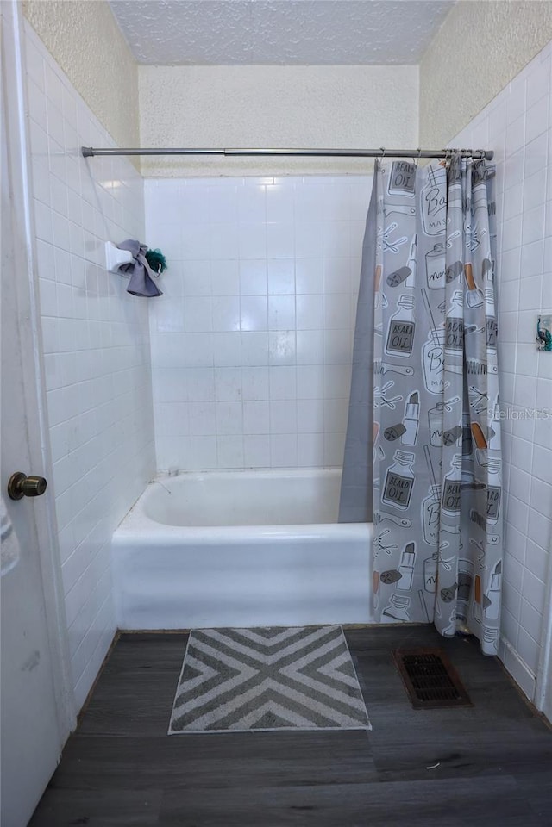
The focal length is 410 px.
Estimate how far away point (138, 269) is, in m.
1.758
